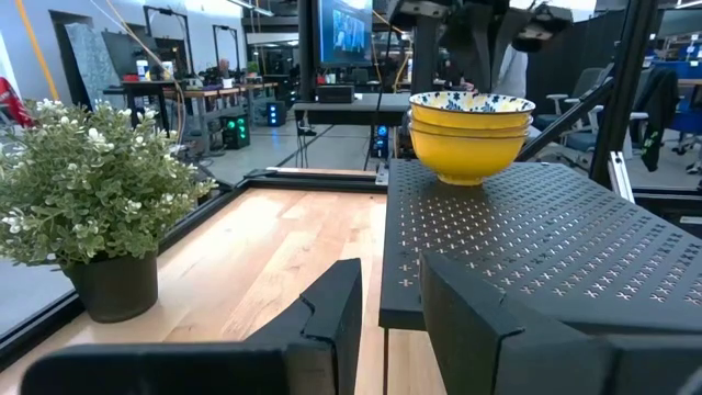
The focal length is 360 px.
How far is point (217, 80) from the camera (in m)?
3.798
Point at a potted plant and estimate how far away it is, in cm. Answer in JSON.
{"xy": [99, 191], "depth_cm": 29.0}
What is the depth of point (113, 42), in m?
3.181
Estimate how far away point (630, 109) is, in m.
0.653
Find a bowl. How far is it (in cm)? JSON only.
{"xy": [502, 116], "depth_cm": 31.0}
